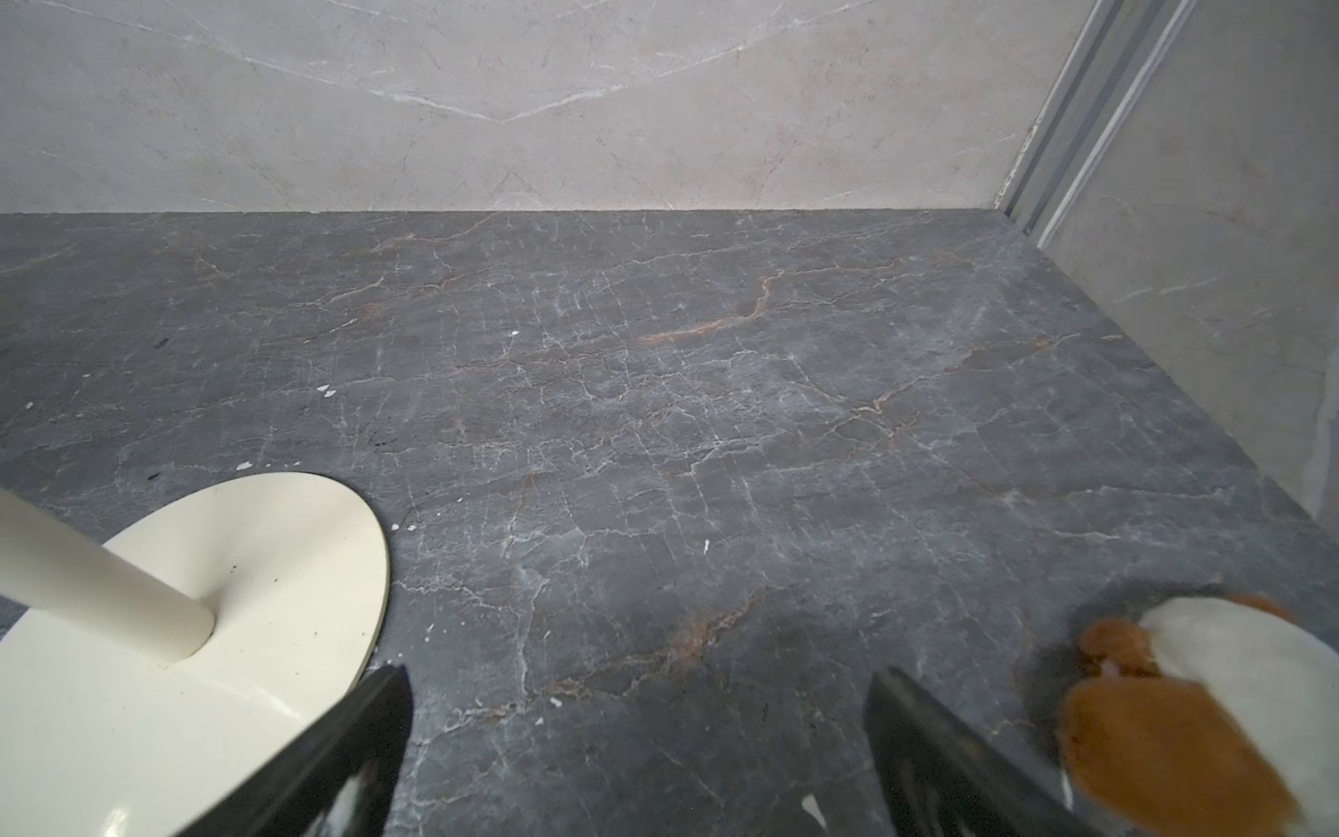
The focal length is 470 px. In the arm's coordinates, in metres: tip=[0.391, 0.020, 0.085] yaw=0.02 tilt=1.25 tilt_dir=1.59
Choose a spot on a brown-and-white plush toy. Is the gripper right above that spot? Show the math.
Brown-and-white plush toy: at (1194, 711)
Going straight down, the gripper lands at: (649, 770)
Gap right in the picture ≈ 0.155 m
Gap up in the picture ≈ 0.010 m
Picture right, in the arm's axes = (cos(yaw), sin(yaw)) = (cos(0.02), sin(0.02)) = (1.000, 0.020)
Picture up, in the arm's axes = (-sin(yaw), cos(yaw)) = (-0.020, 1.000)
Move = gap right * picture right + gap up * picture up = 0.155 * (1.000, 0.020) + 0.010 * (-0.020, 1.000) = (0.155, 0.013) m
Goal = tip + move = (0.391, 0.020) + (0.155, 0.013) = (0.546, 0.033) m
Length of the move = sqrt(0.155^2 + 0.013^2) = 0.156 m
Lined up (within 0.02 m)? 0.156 >= 0.02, so no
